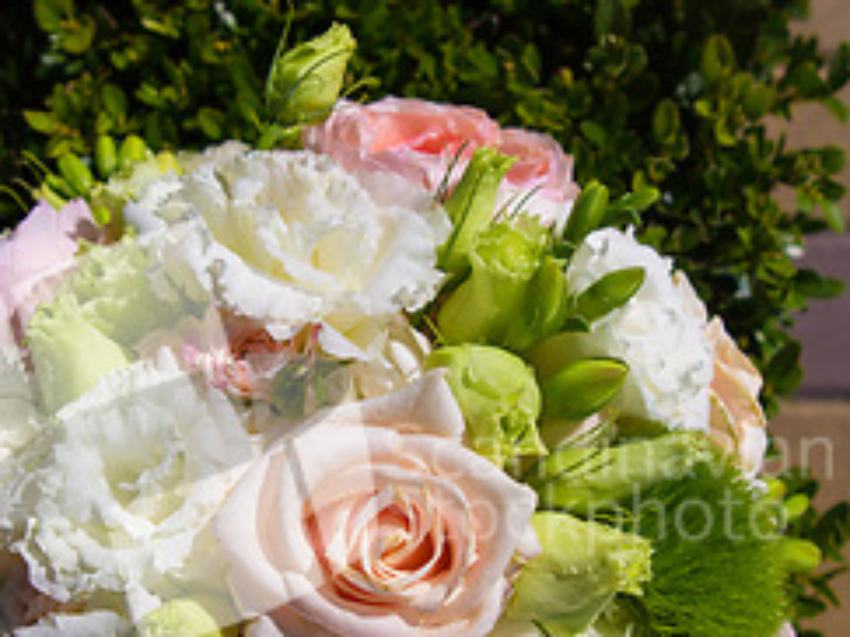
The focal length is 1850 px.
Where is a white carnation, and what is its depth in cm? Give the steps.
Location: (292, 243)
Opposite edges: (134, 201), (438, 278)
Apparent size = sqrt((438 - 134)^2 + (278 - 201)^2) = 314 px
Actual size ≈ 7.0 cm
Depth = focal length * actual size / apparent size = 1850 * 7.0 / 314 = 41.2 cm
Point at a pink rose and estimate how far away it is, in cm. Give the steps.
Location: (376, 533)
Opposite edges: (229, 575), (529, 491)
Apparent size = sqrt((529 - 229)^2 + (575 - 491)^2) = 312 px
Actual size ≈ 6.6 cm
Depth = focal length * actual size / apparent size = 1850 * 6.6 / 312 = 39.1 cm
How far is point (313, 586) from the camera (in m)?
0.386
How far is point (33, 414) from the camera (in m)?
0.418
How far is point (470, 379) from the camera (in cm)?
41.3
